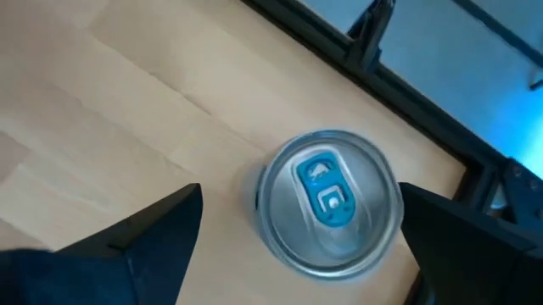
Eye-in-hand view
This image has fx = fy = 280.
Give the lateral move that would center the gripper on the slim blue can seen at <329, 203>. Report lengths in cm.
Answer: 1.0 cm right
